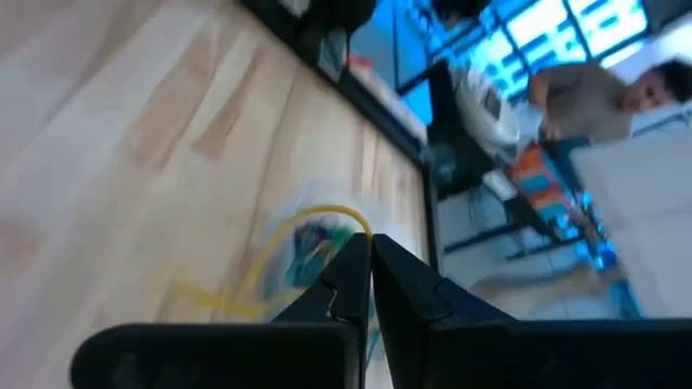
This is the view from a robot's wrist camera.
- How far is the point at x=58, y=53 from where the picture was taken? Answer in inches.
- 11.4 in from the camera.
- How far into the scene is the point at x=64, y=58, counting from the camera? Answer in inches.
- Approximately 11.5 in.
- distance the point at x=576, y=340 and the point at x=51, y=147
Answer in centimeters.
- Roughly 33.2 cm in a straight line.
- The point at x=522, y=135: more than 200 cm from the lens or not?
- No.
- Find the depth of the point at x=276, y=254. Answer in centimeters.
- Around 37.5 cm.
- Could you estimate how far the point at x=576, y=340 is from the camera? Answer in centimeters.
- The camera is 3.5 cm from the point at x=576, y=340.
